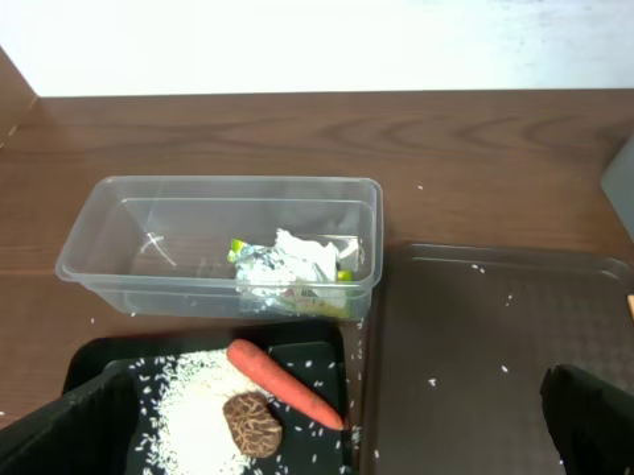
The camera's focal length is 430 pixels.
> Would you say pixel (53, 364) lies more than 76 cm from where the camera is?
No
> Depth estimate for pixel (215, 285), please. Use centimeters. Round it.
40 cm
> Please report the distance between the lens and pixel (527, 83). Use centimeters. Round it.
65 cm
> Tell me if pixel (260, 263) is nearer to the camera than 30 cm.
No
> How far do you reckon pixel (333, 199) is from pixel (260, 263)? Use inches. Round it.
4 in
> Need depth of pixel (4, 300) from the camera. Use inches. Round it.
21 in
